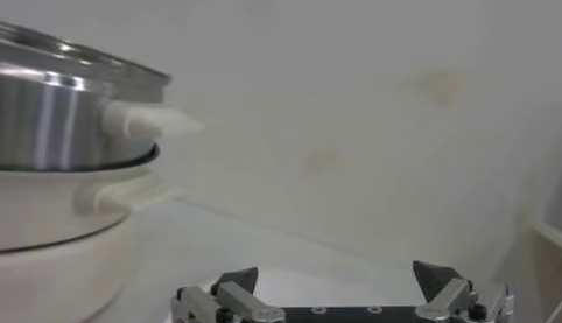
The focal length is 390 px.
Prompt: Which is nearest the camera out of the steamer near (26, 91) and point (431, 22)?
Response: Looks like the steamer near (26, 91).

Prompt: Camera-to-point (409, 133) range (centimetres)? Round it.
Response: Depth: 65 cm.

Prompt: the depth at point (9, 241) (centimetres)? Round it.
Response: I'd say 27 cm.

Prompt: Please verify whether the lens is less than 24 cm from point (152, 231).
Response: No

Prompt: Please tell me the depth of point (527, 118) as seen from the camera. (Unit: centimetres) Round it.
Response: Around 63 cm.

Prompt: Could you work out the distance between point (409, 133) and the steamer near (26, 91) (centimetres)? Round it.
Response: 55 cm

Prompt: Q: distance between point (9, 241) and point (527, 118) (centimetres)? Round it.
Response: I get 72 cm.

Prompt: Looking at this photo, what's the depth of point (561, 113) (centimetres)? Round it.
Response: Its depth is about 63 cm.

